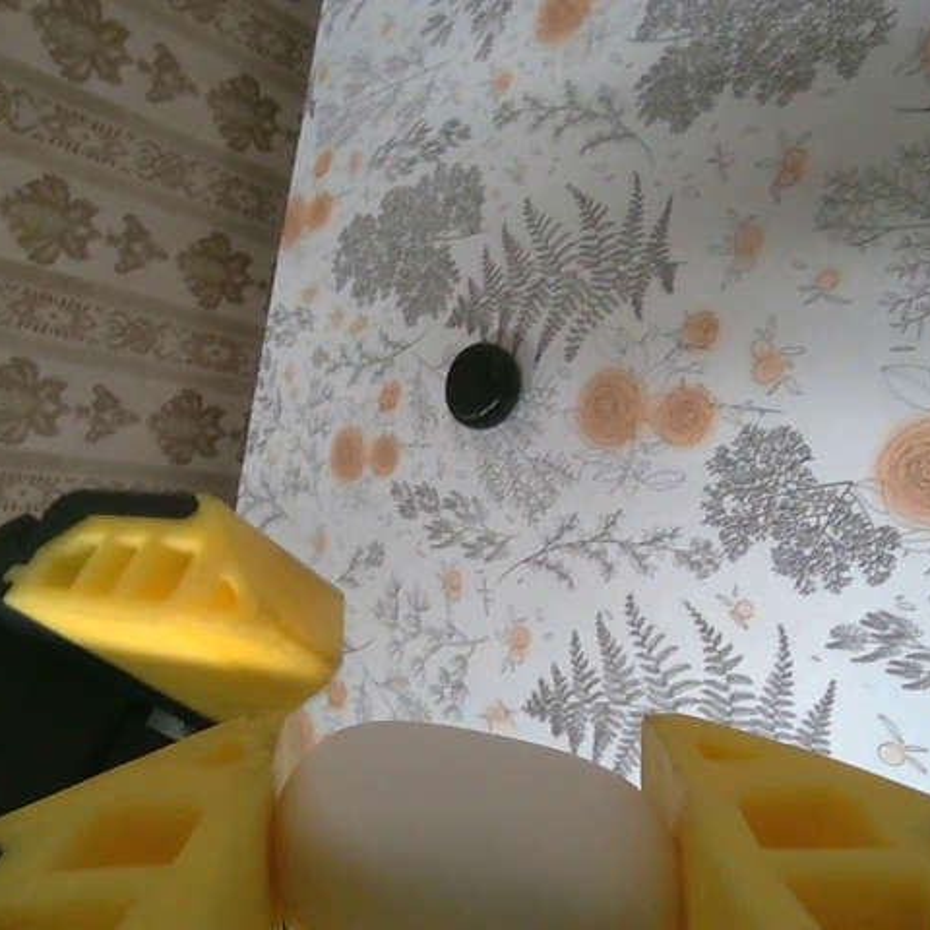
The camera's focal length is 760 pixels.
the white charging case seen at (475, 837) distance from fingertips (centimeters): 2.5
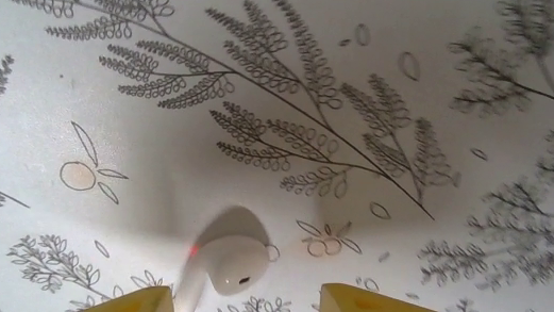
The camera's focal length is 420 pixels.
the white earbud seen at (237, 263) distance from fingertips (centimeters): 1.7
